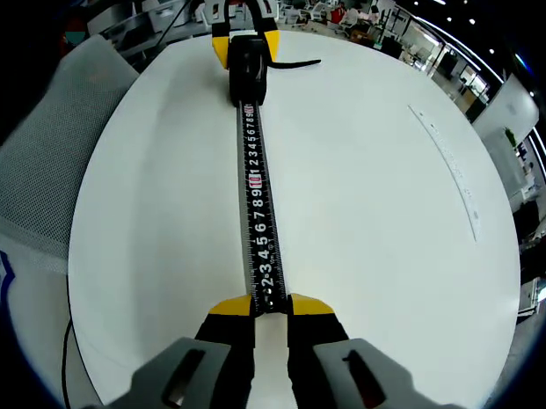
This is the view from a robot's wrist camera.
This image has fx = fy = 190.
Q: How much is the distance from the blade near (255, 202) to the spot at (360, 187)?
A: approximately 0.108 metres
Q: How much is the distance from the spot at (312, 349) to the spot at (398, 220)?
A: approximately 0.163 metres
Q: How much is the distance from the spot at (236, 272) to the spot at (324, 231)?
A: approximately 0.078 metres
Q: How much is the distance from the spot at (400, 316) to the spot at (285, 48)?
A: approximately 0.526 metres
Q: Need depth of the blade near (255, 202) from the camera.
A: approximately 0.142 metres
Q: i need the depth for the spot at (324, 231)
A: approximately 0.150 metres
Q: For my depth test, please say which of the spot at (360, 187) and the spot at (236, 272) is the farther object.
A: the spot at (360, 187)
Q: The spot at (312, 349) is it farther from camera than the spot at (398, 220)? Return a boolean.
A: false
